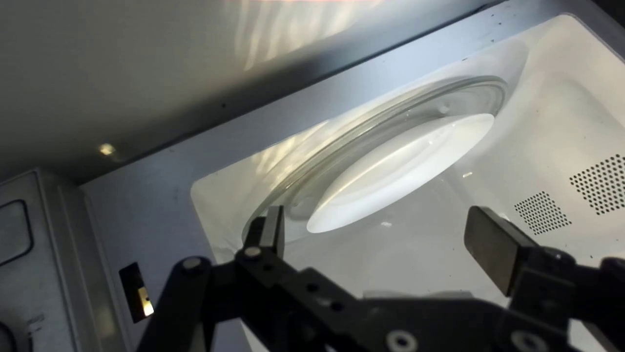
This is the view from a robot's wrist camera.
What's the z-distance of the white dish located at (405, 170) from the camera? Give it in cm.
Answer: 35.7cm
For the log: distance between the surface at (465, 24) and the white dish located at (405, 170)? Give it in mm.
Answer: 162mm
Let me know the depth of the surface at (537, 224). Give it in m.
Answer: 0.362m
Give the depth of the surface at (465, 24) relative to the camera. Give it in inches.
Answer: 8.9in
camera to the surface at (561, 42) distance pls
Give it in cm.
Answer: 24.3cm
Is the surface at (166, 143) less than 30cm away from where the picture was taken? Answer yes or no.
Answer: yes
